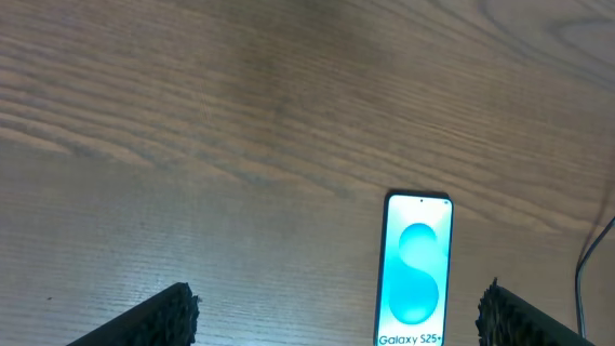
Q1. What forward advance puts the fingertips level with the phone located at <418, 211>? In m, please. Reply in plain English.
A1. The phone located at <418, 211> lies ahead of the gripper tips, along the gripper axis, by 0.234 m.

Q2. Left or right: where is the phone located at <418, 211> relative to the jaws? Reply in plain English.
A2. Horizontally, the phone located at <418, 211> is offset from the gripper to the right.

